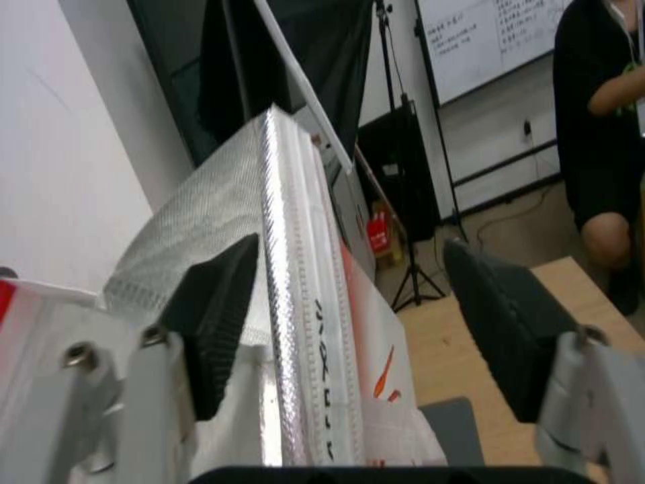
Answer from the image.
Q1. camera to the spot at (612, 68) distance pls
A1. The spot at (612, 68) sits about 1.27 m away.

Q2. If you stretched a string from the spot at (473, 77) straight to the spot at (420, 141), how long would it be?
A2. Around 0.50 m.

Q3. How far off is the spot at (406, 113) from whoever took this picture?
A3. I'd estimate 2.46 m.

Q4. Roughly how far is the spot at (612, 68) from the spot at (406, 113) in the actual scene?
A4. Estimated: 1.31 m.

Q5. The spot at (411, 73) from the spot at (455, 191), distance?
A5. My estimate is 0.79 m.

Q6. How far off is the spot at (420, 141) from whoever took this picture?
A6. 2.50 m.

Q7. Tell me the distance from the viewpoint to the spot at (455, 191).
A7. Its depth is about 2.61 m.

